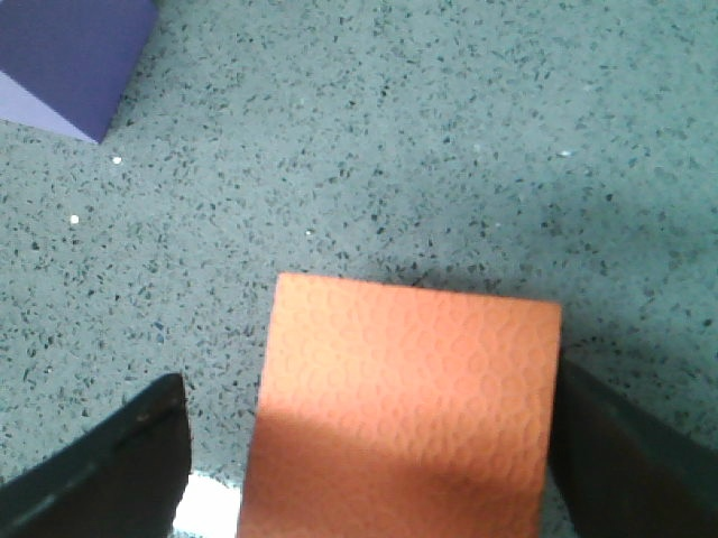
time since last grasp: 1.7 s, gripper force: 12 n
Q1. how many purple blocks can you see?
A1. there's one purple block, partly in view.

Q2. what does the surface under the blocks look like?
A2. grey-green with dark and light speckles

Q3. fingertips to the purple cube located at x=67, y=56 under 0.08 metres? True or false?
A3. false

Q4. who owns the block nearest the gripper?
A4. can't tell from the photo

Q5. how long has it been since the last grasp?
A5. 1.7 s

